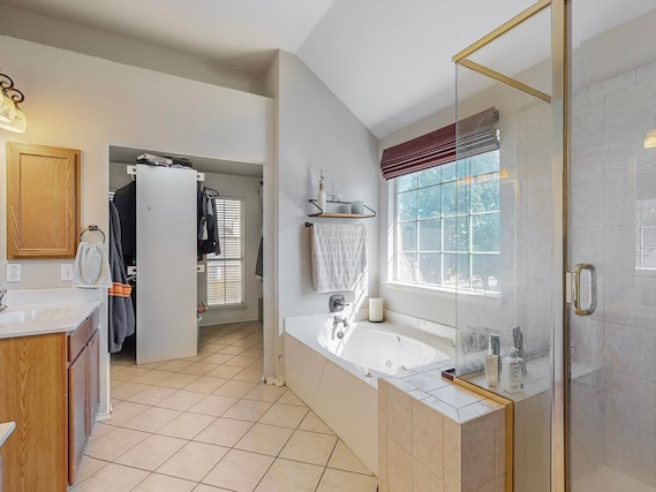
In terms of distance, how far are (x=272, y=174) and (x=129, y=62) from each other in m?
1.56

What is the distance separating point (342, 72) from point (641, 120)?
224 centimetres

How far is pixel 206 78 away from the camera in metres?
3.25

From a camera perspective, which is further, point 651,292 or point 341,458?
point 341,458

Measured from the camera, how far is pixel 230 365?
11.2 feet

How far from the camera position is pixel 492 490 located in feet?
4.42

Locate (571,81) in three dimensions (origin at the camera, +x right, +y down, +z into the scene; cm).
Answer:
(100, -68, 139)

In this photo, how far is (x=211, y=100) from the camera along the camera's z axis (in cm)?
288

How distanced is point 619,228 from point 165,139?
2965 millimetres

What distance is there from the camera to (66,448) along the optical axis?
1.65 m

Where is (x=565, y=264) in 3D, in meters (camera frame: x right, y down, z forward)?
(0.97, 0.08, 1.37)

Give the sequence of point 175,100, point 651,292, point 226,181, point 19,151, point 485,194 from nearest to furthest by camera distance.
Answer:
1. point 651,292
2. point 485,194
3. point 19,151
4. point 175,100
5. point 226,181

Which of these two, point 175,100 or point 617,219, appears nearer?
point 617,219

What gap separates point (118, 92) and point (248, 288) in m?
3.23

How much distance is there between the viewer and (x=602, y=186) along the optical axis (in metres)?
1.51

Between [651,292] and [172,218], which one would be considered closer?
[651,292]

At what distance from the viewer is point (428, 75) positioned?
8.72 ft

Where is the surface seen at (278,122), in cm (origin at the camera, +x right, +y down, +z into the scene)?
(-45, -112, 303)

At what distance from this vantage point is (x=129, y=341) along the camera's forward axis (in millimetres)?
3833

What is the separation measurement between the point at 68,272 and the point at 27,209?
48 cm

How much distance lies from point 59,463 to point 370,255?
9.11 ft

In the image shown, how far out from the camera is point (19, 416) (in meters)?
1.55

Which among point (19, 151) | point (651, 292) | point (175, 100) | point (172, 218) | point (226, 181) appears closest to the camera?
point (651, 292)
